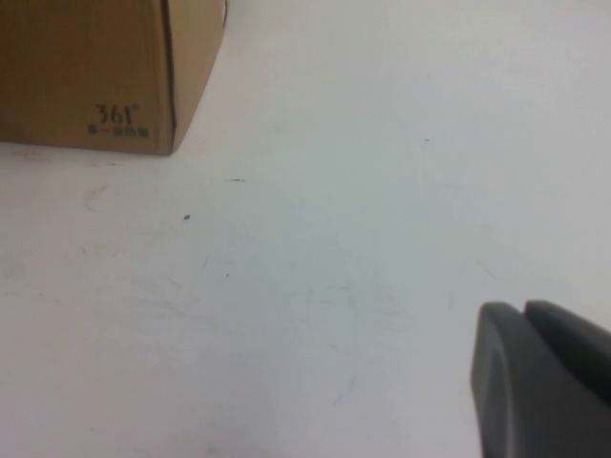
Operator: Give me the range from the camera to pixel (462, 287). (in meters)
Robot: 0.310
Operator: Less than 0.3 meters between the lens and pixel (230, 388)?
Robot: yes
